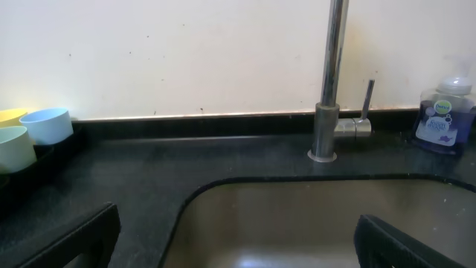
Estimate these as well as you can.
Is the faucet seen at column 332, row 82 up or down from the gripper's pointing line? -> down
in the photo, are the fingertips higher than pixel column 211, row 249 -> yes
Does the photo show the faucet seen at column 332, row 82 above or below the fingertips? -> above
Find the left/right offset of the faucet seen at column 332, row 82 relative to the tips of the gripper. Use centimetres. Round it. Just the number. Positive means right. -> 14
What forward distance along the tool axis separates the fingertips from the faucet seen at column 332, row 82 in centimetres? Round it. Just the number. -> 30
